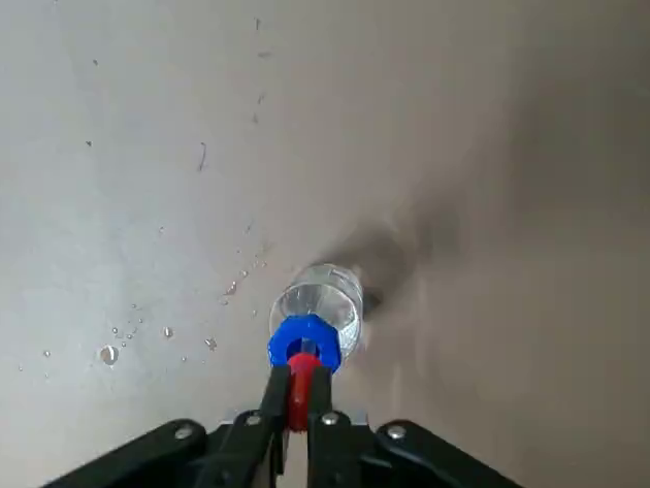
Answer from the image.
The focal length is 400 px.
- How far off is the spot at pixel (416,238) from whoever took this picture?
- The distance between the lens and the spot at pixel (416,238) is 283 mm.
- How far off is the spot at pixel (488,373) from whoever took this picture?
- The distance between the lens and the spot at pixel (488,373) is 300 mm.
- How far off is the spot at pixel (410,357) from whoever took this picture?
- The distance between the lens and the spot at pixel (410,357) is 302 mm.
